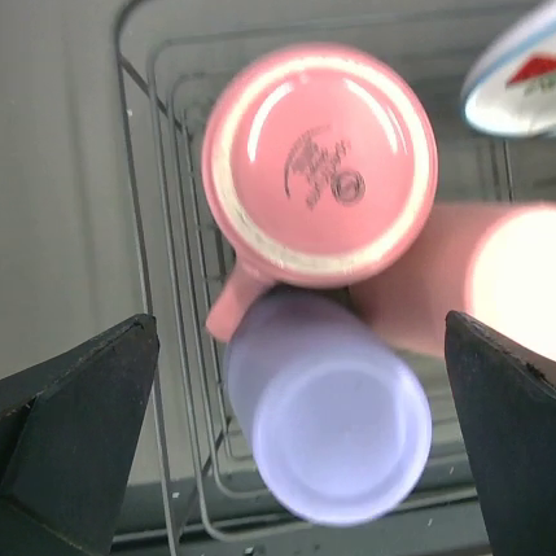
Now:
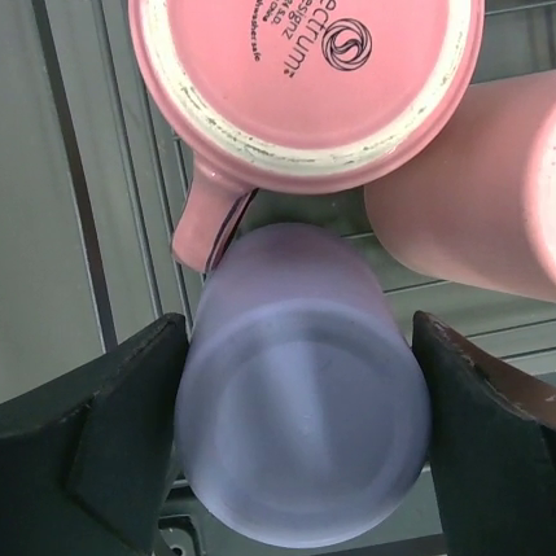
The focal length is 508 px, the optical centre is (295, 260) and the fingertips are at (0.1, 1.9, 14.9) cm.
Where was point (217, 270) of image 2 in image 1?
[240, 337]
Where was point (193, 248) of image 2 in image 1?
[224, 324]
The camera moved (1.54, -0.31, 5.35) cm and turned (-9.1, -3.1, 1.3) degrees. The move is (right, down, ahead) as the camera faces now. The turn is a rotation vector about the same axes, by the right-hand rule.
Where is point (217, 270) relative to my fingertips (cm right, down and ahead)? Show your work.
Match in image 1: (240, 337)
Lens distortion: small
With the camera's turn undone = (240, 337) rotated by (9.1, 3.1, -1.3) degrees = (269, 256)
Parallax in x = 269 − 217 = 52 px
Pixels from centre = 269 − 295 = -26 px
Depth = (focal length × move right − pixels from centre × move ahead) / parallax = (508 × 1.54 − (-26) × 5.35) / 52 = (782.32 − (-139.1)) / 52 = 921.42 / 52 = 17.7 cm
Right of the camera = (x − centre x) × depth / focal length = (217 − 295) × 17.7 / 508 = -2.7 cm
Down from the camera = (y − centre y) × depth / focal length = (270 − 260) × 17.7 / 508 = 0.3 cm
Offset = (right, down, depth) − fingertips = (-2.7, 0.3, 17.7) − (0.1, 1.9, 14.9) = (-2.8, -1.6, 2.8) cm
Between the fingers? no
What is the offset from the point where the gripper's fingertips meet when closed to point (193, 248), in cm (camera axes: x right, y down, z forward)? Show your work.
Match in image 1: (224, 324)
Lens distortion: small
With the camera's turn undone = (224, 324) rotated by (9.1, 3.1, -1.3) degrees = (253, 244)
Parallax in x = 253 − 193 = 60 px
Pixels from centre = 253 − 295 = -42 px
Depth = (focal length × move right − pixels from centre × move ahead) / parallax = (508 × 1.54 − (-42) × 5.35) / 60 = (782.32 − (-224.7)) / 60 = 1007.02 / 60 = 16.8 cm
Right of the camera = (x − centre x) × depth / focal length = (193 − 295) × 16.8 / 508 = -3.4 cm
Down from the camera = (y − centre y) × depth / focal length = (248 − 260) × 16.8 / 508 = -0.4 cm
Offset = (right, down, depth) − fingertips = (-3.4, -0.4, 16.8) − (0.1, 1.9, 14.9) = (-3.5, -2.3, 1.9) cm
Between the fingers? no
